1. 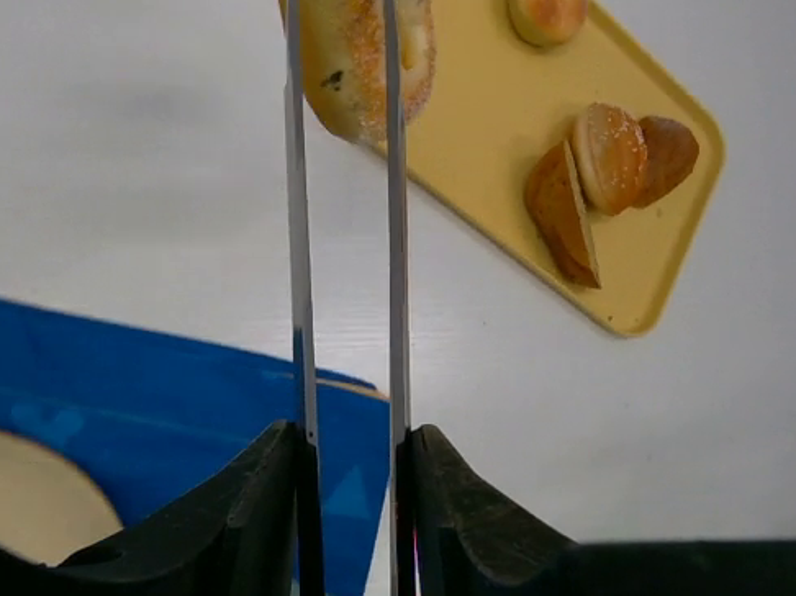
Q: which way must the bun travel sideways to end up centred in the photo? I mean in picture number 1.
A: Left.
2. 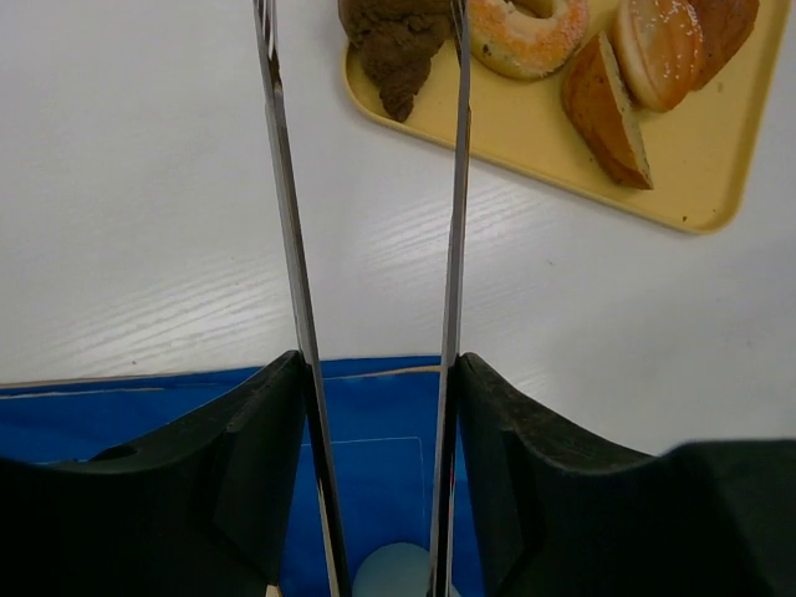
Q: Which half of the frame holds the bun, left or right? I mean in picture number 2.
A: Right.
